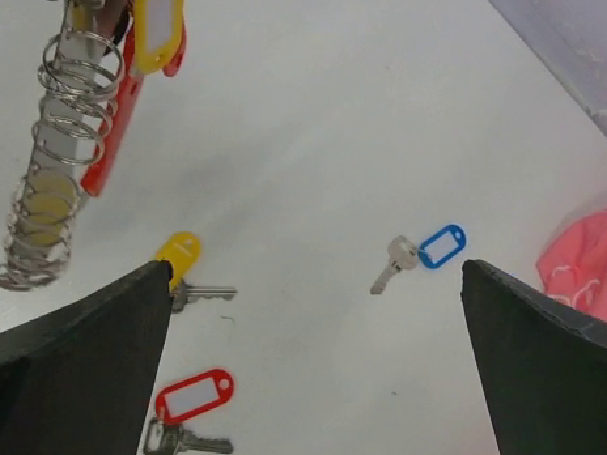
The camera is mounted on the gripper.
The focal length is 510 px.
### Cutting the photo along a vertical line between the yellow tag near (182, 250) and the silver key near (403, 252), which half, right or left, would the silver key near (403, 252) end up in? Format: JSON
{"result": "right"}

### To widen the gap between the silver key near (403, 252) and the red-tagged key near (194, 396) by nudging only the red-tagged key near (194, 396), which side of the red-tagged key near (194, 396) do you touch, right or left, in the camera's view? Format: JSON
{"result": "right"}

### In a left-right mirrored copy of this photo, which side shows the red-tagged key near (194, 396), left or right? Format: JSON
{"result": "right"}

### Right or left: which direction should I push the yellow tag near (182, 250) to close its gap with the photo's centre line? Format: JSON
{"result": "right"}

